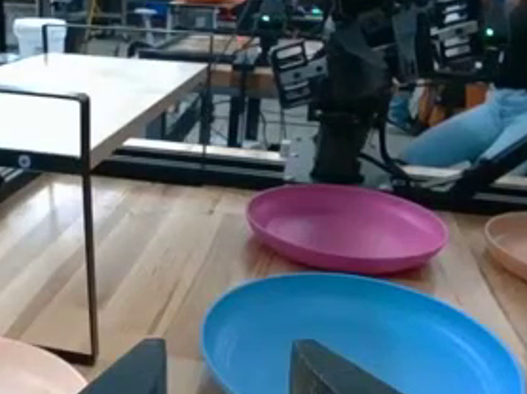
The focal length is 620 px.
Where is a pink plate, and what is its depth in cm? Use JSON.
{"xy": [338, 228], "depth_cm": 64.6}
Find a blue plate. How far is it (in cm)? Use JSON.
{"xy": [397, 332], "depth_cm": 44.4}
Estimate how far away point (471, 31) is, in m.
0.527
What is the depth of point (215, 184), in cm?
77.3
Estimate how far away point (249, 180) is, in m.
0.764
